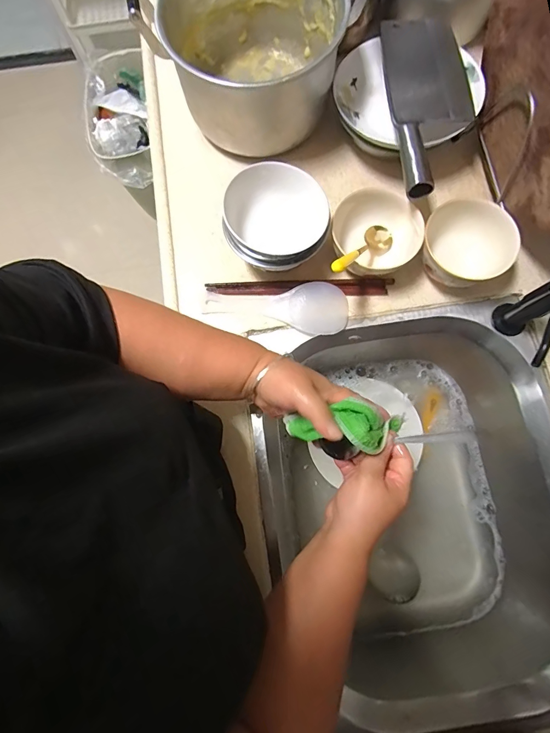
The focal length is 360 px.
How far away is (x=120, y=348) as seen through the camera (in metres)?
0.31

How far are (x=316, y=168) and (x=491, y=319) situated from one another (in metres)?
0.35

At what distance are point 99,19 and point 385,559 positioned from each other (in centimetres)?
196.8

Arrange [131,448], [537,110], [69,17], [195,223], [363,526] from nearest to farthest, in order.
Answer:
[131,448] → [363,526] → [537,110] → [195,223] → [69,17]

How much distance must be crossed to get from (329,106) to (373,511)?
54.1 centimetres

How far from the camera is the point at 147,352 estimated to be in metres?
0.32

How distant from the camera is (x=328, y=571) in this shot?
0.32 m

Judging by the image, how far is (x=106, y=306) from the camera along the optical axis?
0.31 meters

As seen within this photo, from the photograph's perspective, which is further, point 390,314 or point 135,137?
point 135,137

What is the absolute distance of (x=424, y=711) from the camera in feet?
1.35

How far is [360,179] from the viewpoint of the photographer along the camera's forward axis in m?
0.54

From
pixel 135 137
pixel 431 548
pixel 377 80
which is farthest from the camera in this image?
pixel 135 137

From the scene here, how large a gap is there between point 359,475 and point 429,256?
0.956 ft

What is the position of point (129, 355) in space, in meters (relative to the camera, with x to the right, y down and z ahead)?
(-0.126, -0.009, 0.313)

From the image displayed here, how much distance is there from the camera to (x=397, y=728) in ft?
1.30

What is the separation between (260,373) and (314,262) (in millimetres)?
217

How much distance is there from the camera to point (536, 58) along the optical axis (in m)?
0.42

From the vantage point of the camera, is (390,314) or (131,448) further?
(390,314)

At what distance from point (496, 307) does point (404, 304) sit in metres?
0.13

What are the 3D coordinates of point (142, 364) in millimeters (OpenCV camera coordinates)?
(-117, -2, 318)

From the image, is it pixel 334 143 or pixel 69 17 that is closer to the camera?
pixel 334 143

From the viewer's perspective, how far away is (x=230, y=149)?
525mm

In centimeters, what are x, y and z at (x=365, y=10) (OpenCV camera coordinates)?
(14.0, -54.9, 55.6)
